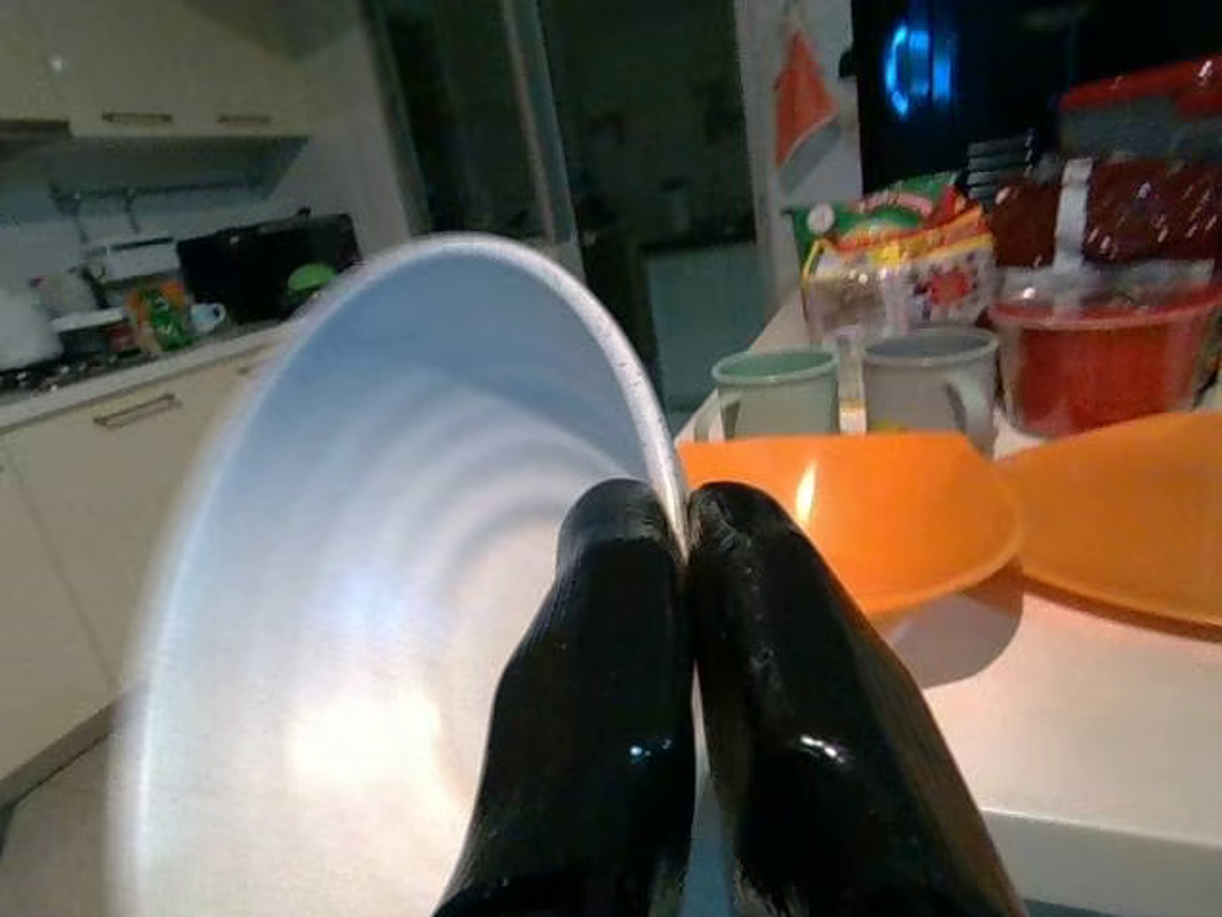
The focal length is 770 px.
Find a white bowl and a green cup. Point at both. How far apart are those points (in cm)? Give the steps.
White bowl: pixel (354, 577), depth ≈ 18.8 cm
Green cup: pixel (778, 392), depth ≈ 47.0 cm
Difference in the image plane ≈ 17.8 cm
Depth difference = 47.0 - 18.8 = 28.2 cm
Straight-line distance = √(difference in the image plane² + depth difference²) = √(17.8² + 28.2²) = 33.3 cm
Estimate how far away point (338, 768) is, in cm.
17.4
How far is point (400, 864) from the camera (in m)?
0.16
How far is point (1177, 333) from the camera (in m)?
0.44
